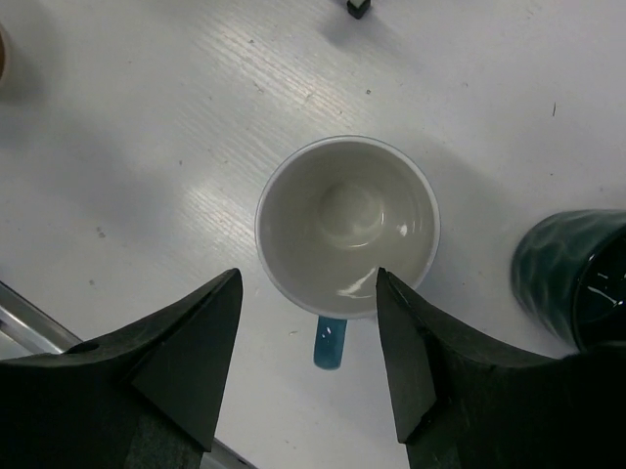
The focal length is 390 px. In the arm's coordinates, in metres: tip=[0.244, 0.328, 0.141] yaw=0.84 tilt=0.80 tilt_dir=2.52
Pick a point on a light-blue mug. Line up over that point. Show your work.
Light-blue mug: pixel (348, 209)
Going straight down, the gripper lands at: (334, 245)
Error right in the picture ≈ 0.009 m
Error up in the picture ≈ 0.024 m
Picture right, in the arm's axes = (cos(yaw), sin(yaw)) = (cos(0.84), sin(0.84)) = (0.667, 0.745)
Picture up, in the arm's axes = (-sin(yaw), cos(yaw)) = (-0.745, 0.667)
Move = error right × picture right + error up × picture up = 0.009 × (0.667, 0.745) + 0.024 × (-0.745, 0.667) = (-0.012, 0.023) m
Target = tip + move = (0.244, 0.328) + (-0.012, 0.023) = (0.232, 0.351) m
Length of the move = √((-0.012)² + 0.023²) = 0.026 m
Already lined up (within 0.02 m)? 0.026 ≥ 0.02, so no
